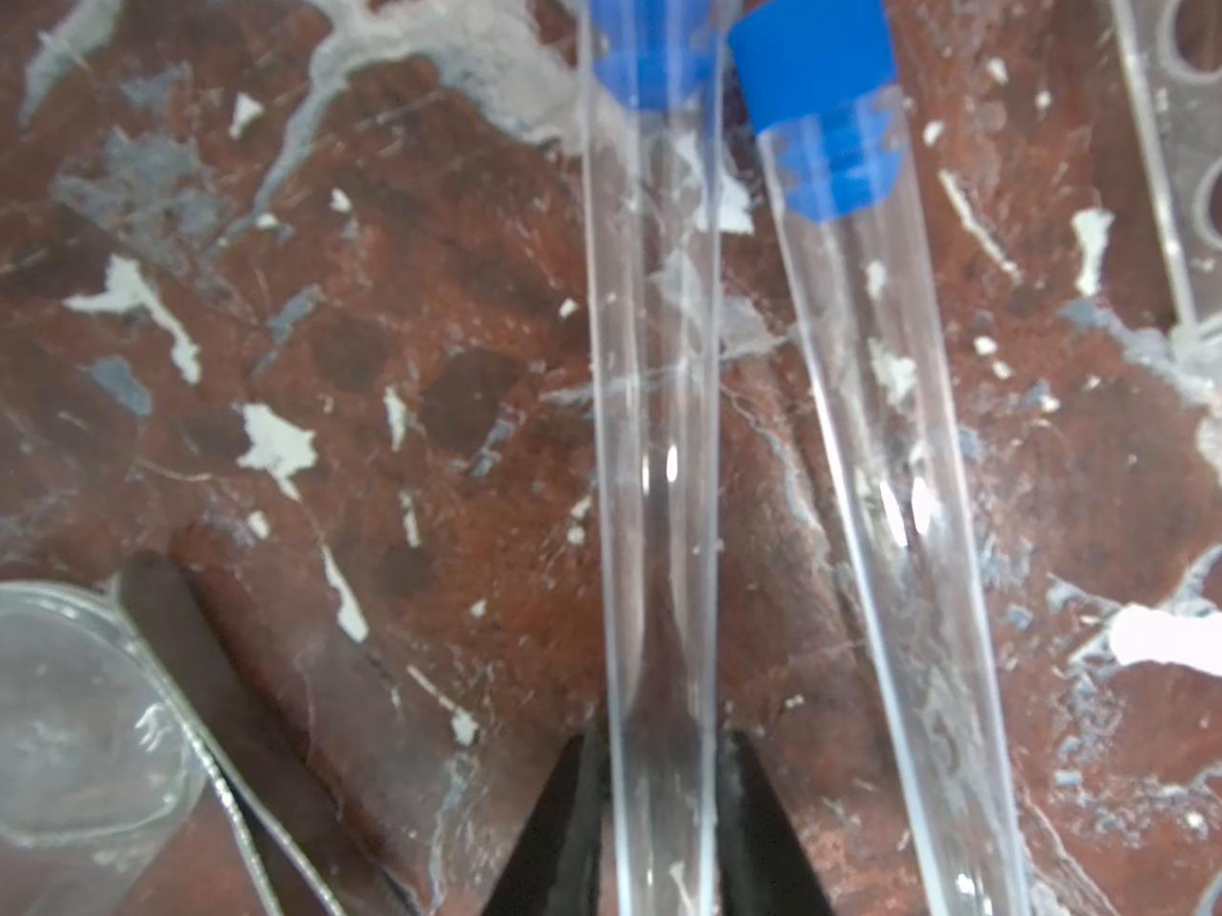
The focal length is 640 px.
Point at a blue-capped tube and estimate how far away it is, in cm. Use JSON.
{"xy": [910, 595], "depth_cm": 9.1}
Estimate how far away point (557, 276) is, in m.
0.080
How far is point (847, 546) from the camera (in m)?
0.090
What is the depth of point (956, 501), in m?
0.088
